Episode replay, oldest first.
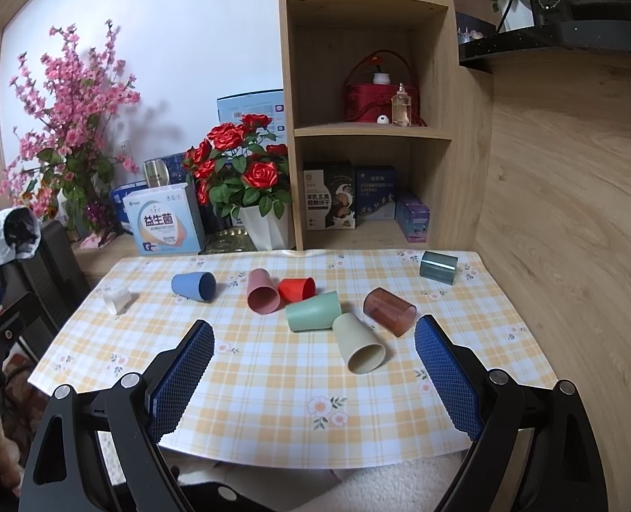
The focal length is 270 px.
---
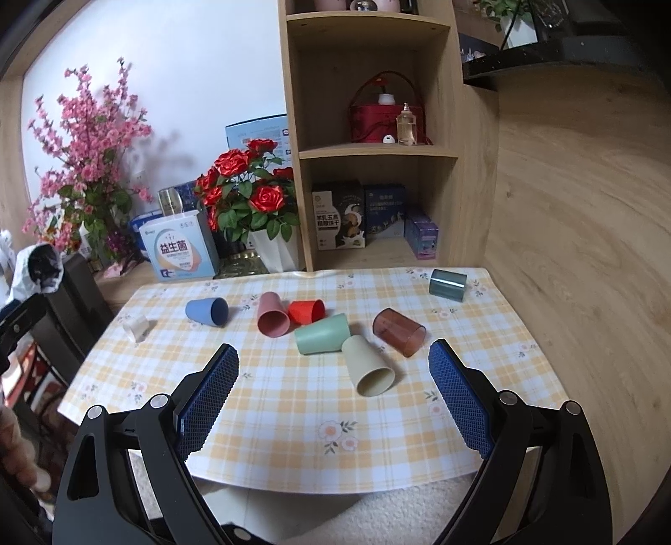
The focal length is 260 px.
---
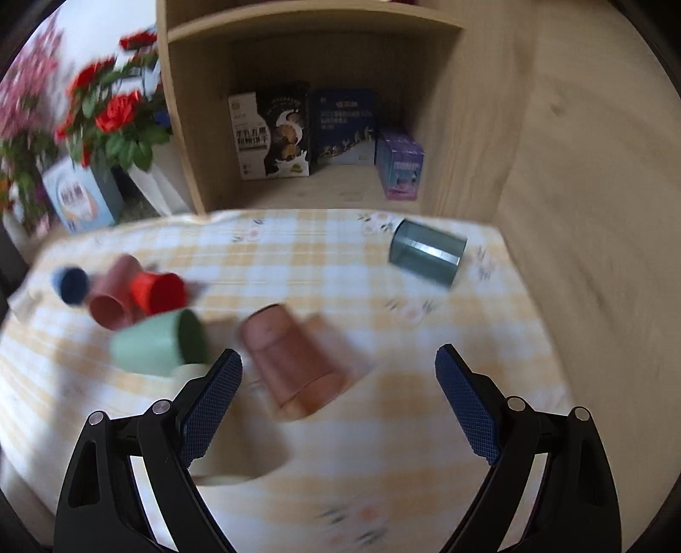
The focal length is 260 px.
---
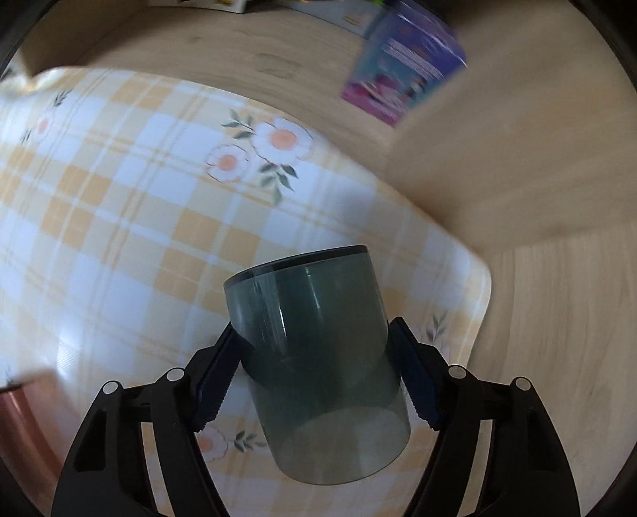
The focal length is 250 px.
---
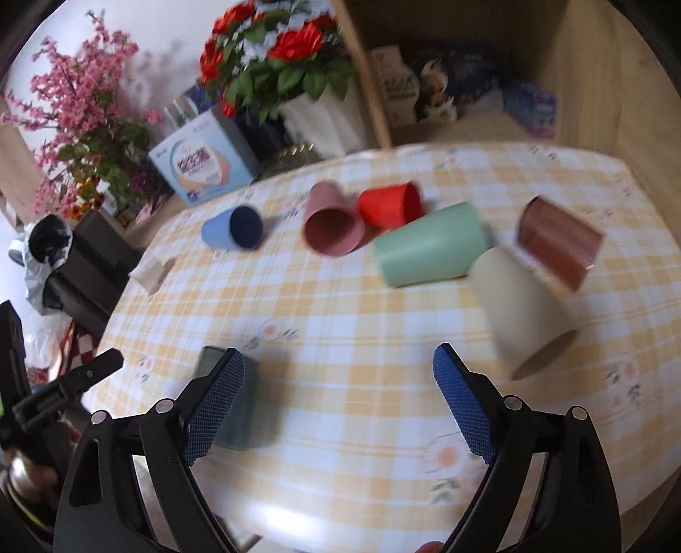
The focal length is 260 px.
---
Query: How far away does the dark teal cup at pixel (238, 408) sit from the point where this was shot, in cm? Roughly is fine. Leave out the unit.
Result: 25
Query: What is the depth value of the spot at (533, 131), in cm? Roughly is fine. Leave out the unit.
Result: 39
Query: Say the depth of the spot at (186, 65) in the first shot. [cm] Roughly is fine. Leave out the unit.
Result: 79
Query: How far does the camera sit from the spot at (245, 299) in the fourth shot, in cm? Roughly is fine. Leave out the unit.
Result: 9
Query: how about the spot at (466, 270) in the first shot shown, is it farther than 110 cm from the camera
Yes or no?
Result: No.
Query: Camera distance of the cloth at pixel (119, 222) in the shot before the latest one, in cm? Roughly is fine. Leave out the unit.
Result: 11
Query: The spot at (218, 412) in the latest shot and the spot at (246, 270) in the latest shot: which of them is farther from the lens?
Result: spot at (246, 270) in the latest shot
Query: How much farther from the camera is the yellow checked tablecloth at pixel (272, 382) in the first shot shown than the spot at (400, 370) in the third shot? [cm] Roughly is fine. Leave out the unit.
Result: 18
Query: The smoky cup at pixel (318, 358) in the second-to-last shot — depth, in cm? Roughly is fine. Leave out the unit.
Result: 8
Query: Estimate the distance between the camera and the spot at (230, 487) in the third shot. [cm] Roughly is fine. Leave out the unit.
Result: 17
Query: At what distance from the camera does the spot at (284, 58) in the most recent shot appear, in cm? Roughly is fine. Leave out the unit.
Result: 26
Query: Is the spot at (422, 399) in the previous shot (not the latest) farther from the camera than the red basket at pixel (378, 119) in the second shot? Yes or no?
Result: No.
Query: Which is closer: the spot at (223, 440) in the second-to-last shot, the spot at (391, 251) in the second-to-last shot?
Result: spot at (223, 440) in the second-to-last shot
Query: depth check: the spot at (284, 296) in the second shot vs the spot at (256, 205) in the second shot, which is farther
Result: spot at (284, 296) in the second shot
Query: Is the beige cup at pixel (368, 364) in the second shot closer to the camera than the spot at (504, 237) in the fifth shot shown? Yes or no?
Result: No.
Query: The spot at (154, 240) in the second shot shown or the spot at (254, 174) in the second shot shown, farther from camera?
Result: spot at (154, 240) in the second shot shown
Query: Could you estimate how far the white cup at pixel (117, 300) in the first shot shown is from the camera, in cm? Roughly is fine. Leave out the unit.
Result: 57
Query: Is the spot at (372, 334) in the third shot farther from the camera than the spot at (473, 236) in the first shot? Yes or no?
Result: No.
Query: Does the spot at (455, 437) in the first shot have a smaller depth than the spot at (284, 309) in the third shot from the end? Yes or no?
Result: No.
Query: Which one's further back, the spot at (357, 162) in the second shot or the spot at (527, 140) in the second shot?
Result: spot at (357, 162) in the second shot
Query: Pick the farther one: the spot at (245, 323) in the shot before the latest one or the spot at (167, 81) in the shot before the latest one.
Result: spot at (167, 81) in the shot before the latest one
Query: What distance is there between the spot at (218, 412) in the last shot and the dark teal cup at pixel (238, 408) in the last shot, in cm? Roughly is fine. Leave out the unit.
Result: 20
